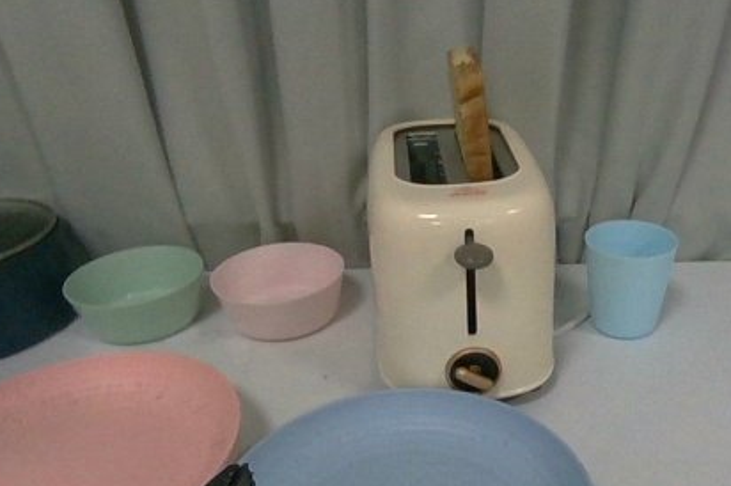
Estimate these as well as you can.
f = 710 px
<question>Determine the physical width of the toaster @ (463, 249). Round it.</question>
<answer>Approx. 0.13 m</answer>
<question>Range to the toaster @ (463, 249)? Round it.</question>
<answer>Approx. 0.45 m</answer>
